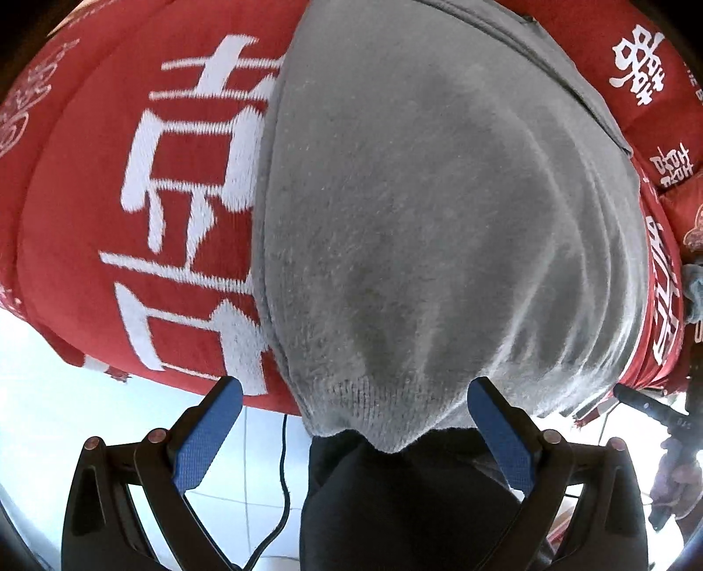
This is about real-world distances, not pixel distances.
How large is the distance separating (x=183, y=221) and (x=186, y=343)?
60 mm

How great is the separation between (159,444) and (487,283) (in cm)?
14.5

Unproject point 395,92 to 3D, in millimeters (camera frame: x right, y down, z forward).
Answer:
(19, -95, 97)

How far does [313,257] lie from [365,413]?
3.33 inches

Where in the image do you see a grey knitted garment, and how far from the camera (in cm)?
[440, 220], 10.7 cm

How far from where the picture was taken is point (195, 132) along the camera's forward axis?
0.302 feet

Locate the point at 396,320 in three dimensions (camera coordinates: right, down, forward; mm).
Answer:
(19, 9, 118)

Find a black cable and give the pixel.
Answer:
(281,475)

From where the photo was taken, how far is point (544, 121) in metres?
0.12

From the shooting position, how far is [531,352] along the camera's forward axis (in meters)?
0.14

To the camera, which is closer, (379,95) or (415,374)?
(379,95)

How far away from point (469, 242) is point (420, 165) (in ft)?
0.13

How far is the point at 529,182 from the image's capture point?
11.1 centimetres

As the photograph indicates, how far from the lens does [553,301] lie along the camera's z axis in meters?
0.13

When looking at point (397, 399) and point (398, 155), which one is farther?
point (397, 399)

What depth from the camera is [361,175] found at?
9.8 cm

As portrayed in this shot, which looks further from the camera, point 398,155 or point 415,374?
point 415,374

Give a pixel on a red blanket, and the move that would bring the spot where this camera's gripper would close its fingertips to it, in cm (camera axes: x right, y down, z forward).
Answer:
[145, 185], offset (-9.8, -8.8, -3.9)

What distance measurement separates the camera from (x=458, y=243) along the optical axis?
11.1cm

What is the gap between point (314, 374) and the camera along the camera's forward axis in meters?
0.12
